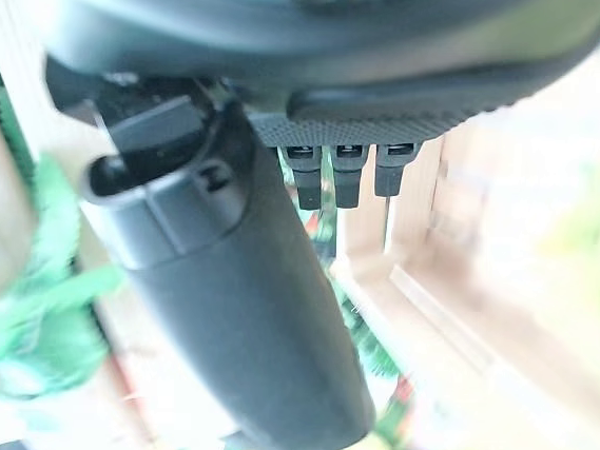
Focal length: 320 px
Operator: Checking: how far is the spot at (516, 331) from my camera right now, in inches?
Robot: Roughly 12.7 in
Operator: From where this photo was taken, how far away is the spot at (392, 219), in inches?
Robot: Roughly 14.6 in
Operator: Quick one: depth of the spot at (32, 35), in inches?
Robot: Roughly 5.4 in
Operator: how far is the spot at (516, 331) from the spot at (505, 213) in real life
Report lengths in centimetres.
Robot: Roughly 12.6 cm
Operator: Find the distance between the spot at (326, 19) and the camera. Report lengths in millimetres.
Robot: Roughly 43 mm
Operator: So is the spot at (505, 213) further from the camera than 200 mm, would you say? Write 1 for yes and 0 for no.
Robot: 1
